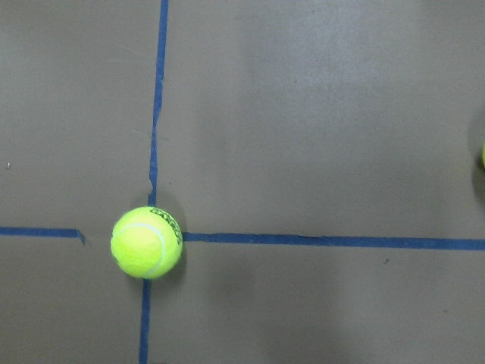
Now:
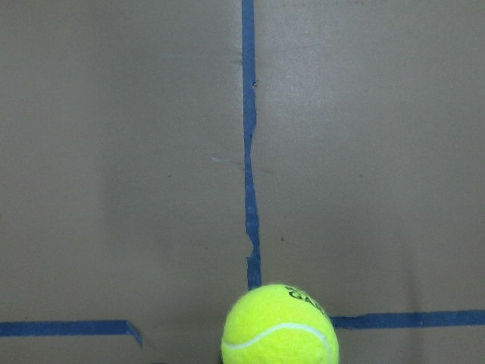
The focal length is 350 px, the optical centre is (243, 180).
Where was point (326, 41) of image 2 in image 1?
[211, 48]
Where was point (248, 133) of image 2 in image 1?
[155, 113]
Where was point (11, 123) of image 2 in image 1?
[19, 107]
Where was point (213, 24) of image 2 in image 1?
[140, 38]
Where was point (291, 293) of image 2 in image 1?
[151, 210]
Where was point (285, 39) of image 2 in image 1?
[185, 47]
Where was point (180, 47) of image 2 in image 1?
[118, 55]
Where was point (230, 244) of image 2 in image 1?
[139, 185]
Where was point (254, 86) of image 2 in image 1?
[162, 80]
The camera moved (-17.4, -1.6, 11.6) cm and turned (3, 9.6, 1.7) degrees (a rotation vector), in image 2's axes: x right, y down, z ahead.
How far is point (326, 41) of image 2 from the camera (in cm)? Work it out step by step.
Match in image 1: (211, 48)
Lens distortion: small
With the camera's turn undone = (211, 48) rotated by (-3, -9.6, -1.7) degrees = (148, 67)
Disparity in x = 148 - 326 = -178 px
Pixels from centre = 148 - 243 = -95 px
Depth = (focal length * move right - pixels from centre * move ahead) / disparity = (350 * (-17.4) - (-95) * 11.6) / (-178) = (-6090 - (-1102)) / (-178) = -4988 / (-178) = 28.0 cm
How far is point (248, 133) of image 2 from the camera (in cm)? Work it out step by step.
Match in image 1: (155, 113)
Lens distortion: small
With the camera's turn undone = (155, 113) rotated by (-3, -9.6, -1.7) degrees = (89, 132)
Disparity in x = 89 - 248 = -159 px
Pixels from centre = 89 - 243 = -154 px
Depth = (focal length * move right - pixels from centre * move ahead) / disparity = (350 * (-17.4) - (-154) * 11.6) / (-159) = (-6090 - (-1786.4)) / (-159) = -4303.6 / (-159) = 27.1 cm
